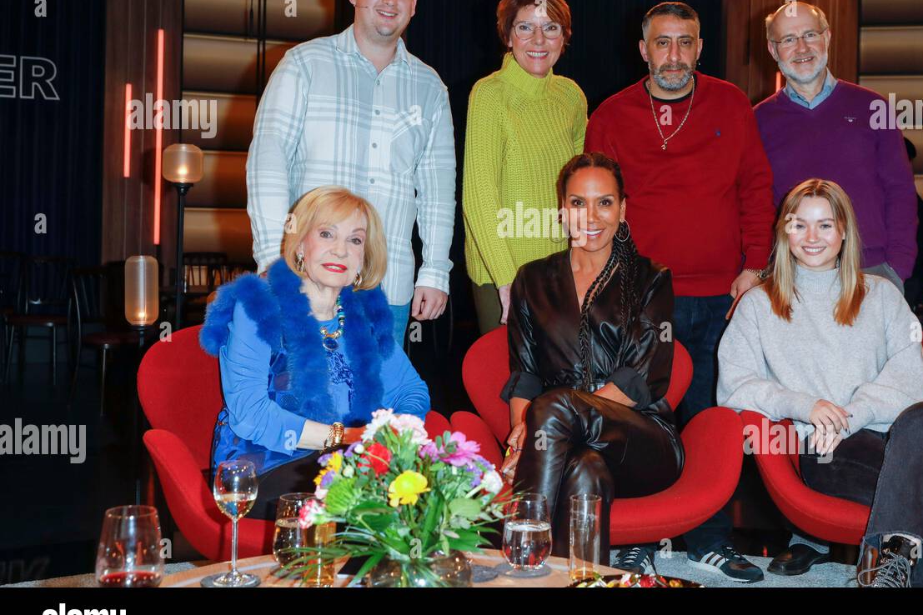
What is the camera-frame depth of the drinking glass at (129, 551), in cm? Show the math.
Opposite edges: (128, 505), (128, 587)
Physical span parallel to the image plane ~ 12.3 cm
Apparent span = 587 - 505 = 82 px
Focal length ~ 1000 px
Distance from the camera = focal length * physical span / apparent span = 1000 * 12.3 / 82 = 150.0 cm
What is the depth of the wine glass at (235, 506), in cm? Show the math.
Opposite edges: (230, 460), (230, 587)
Physical span parallel to the image plane ~ 23.3 cm
Apparent span = 587 - 460 = 127 px
Distance from the camera = focal length * physical span / apparent span = 1000 * 23.3 / 127 = 183.5 cm
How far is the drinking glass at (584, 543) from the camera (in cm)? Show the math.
Opposite edges: (585, 493), (584, 580)
Physical span parallel to the image plane ~ 15.4 cm
Apparent span = sqrt((585 - 584)**2 + (580 - 493)**2) = 87 px
Distance from the camera = focal length * physical span / apparent span = 1000 * 15.4 / 87 = 177.0 cm
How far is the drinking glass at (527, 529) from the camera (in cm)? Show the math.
Opposite edges: (527, 493), (527, 574)
Physical span parallel to the image plane ~ 14.2 cm
Apparent span = 574 - 493 = 81 px
Distance from the camera = focal length * physical span / apparent span = 1000 * 14.2 / 81 = 175.3 cm
